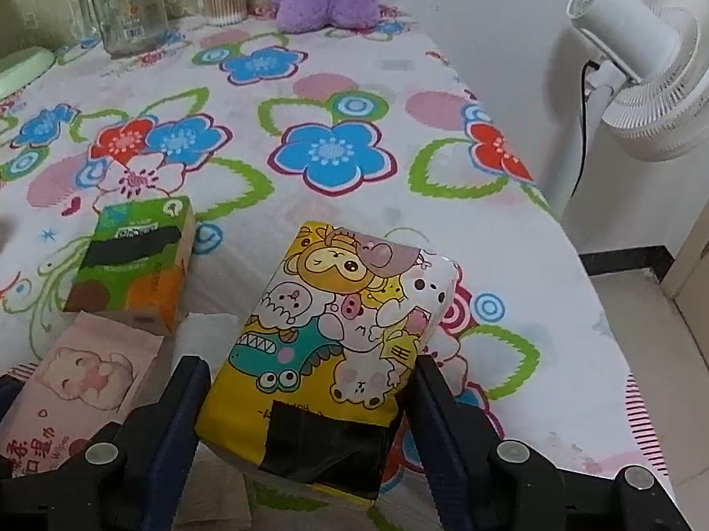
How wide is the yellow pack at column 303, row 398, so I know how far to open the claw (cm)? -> I'd put it at 4.5 centimeters.
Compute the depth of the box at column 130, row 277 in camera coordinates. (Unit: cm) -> It's about 19.1 centimeters away.
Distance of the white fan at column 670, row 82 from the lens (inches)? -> 15.8 inches or so.
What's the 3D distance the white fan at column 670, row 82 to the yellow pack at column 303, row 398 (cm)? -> ~61.4 centimeters
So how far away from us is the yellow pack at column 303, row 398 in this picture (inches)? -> 4.1 inches or so.
